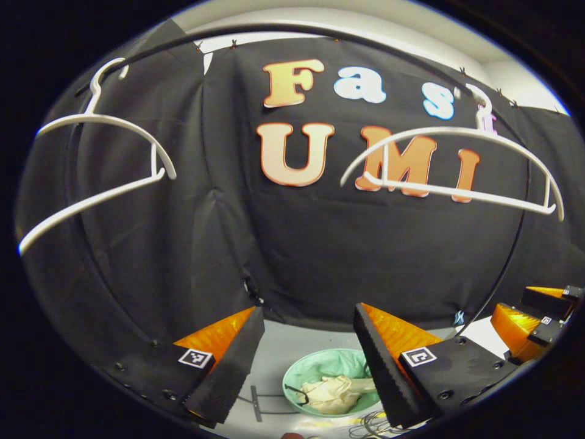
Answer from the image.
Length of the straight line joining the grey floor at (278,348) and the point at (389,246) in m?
1.041 m.
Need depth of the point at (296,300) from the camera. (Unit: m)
1.172 m.
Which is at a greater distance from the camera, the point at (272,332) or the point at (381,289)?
The point at (272,332).
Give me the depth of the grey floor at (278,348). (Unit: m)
1.041 m.
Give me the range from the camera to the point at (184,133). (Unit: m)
0.712 m.
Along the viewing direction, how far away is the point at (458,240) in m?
0.818 m.
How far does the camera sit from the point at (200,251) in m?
0.850 m.
